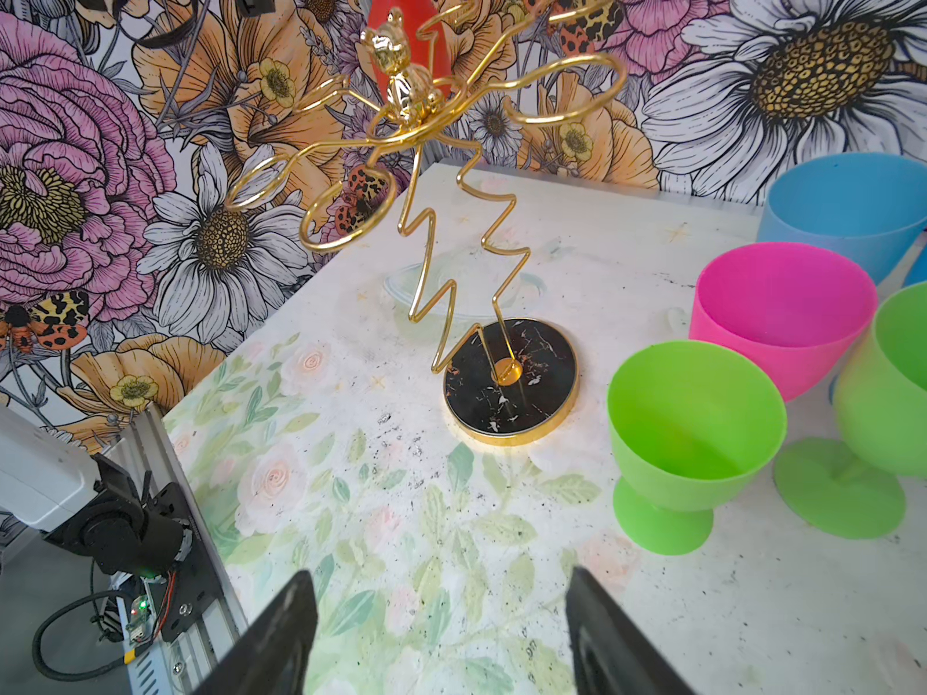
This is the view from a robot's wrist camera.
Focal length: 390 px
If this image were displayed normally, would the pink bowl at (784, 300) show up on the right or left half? right
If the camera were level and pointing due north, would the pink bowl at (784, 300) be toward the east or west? east
